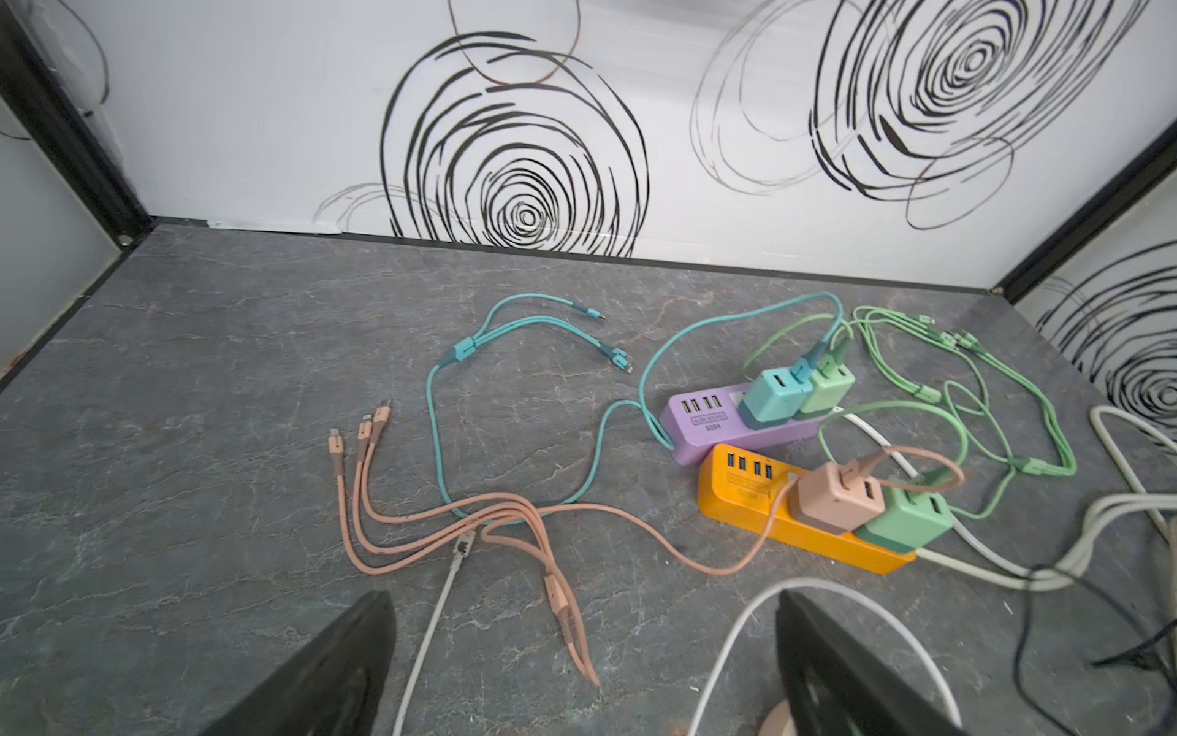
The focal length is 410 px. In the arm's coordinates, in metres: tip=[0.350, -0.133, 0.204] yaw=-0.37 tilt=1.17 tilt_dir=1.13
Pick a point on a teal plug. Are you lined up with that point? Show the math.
Teal plug: at (917, 517)
Going straight down, the gripper lands at: (522, 696)
Offset right in the picture ≈ 0.250 m
Offset up in the picture ≈ 0.086 m
Picture right, in the arm's axes = (cos(yaw), sin(yaw)) = (cos(-0.37), sin(-0.37)) = (0.932, -0.362)
Picture up, in the arm's axes = (-sin(yaw), cos(yaw)) = (0.362, 0.932)
Move = offset right * picture right + offset up * picture up = 0.250 * (0.932, -0.362) + 0.086 * (0.362, 0.932) = (0.264, -0.010) m
Goal = tip + move = (0.350, -0.133) + (0.264, -0.010) = (0.614, -0.143) m
Length of the move = sqrt(0.264^2 + (-0.010)^2) = 0.264 m
Lined up (within 0.02 m)? 0.264 >= 0.02, so no
